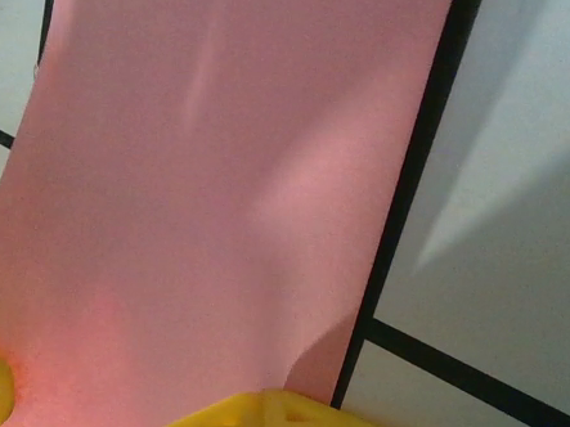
Query: Give an estimate of the distance between the sheet located at [224, 149] and the spot at [470, 80]. (Unit: cm) Digits only.
Result: 4.4
Query: I need to know which is nearer the camera, the spot at [91, 305] or the sheet located at [224, 149].
Result: sheet located at [224, 149]
Query: Give the depth of the spot at [201, 90] relative to the camera. (Unit: cm) Digits only.
Result: 9.7
Query: Say whether the spot at [317, 202] is located less than 20cm from the camera that shot this. Write 1 for yes and 0 for no.
Result: 1
Query: what is distance between the spot at [517, 170] and the spot at [317, 202]
(Unit: cm) Digits only.
Result: 3.0
Query: Give the depth of the spot at [517, 170] relative to the camera. (Unit: cm) Digits only.
Result: 6.9
